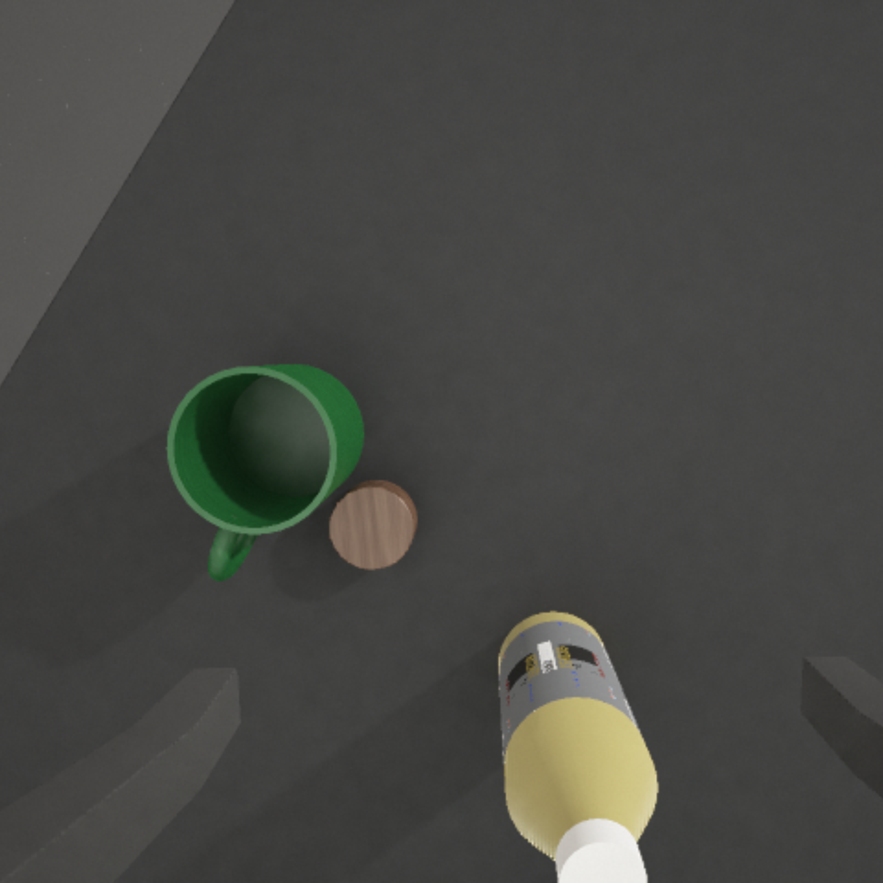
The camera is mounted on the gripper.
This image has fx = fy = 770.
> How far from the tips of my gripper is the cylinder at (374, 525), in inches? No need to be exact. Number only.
11
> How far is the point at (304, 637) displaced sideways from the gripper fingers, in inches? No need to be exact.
left by 4
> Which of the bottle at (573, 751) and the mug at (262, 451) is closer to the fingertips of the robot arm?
bottle
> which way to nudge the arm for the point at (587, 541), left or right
right
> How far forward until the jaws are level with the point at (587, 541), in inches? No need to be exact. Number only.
12
